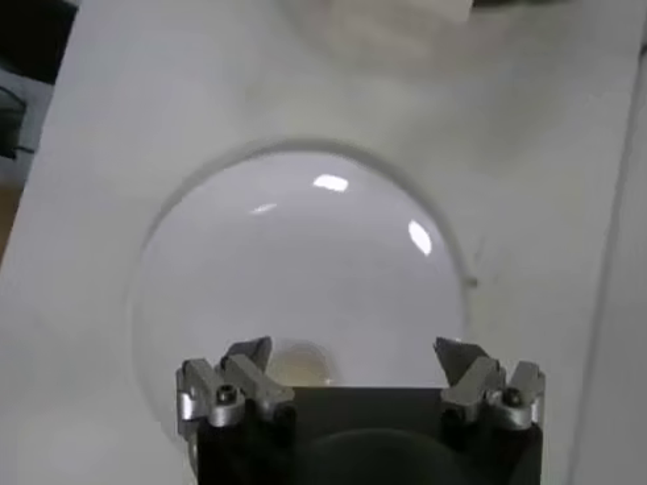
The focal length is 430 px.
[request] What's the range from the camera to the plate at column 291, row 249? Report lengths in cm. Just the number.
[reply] 42
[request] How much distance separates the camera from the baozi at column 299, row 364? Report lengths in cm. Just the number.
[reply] 42
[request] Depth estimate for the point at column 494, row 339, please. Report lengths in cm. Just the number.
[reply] 45
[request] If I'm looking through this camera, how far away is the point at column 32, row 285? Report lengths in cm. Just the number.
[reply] 40
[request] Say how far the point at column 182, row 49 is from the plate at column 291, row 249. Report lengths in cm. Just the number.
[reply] 22
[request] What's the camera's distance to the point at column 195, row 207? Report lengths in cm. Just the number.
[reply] 41
